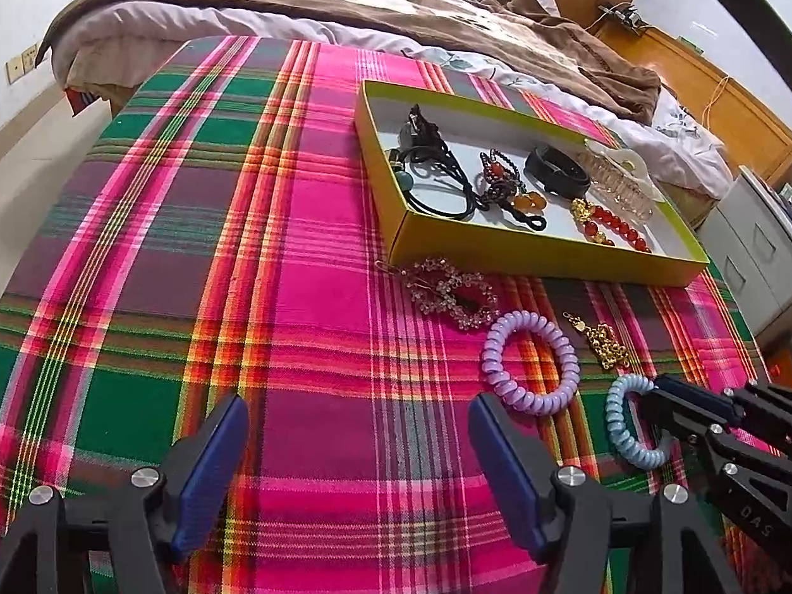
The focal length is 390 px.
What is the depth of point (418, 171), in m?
0.237
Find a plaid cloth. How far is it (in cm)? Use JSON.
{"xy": [239, 233], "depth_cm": 17.7}
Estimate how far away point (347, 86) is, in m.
0.307
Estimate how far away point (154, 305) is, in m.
0.142
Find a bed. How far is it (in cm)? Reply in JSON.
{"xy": [366, 5], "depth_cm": 76.0}
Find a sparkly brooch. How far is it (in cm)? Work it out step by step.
Location: (451, 290)
Edges: (377, 260), (498, 315)
Size in pixels = √((498 - 377)² + (315 - 260)²) = 133 px
Real size ≈ 6.3 cm
Depth = focal length · real size / size in pixels = 390 · 6.3 / 133 = 18.5 cm
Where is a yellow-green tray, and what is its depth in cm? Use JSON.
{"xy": [543, 267], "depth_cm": 19.5}
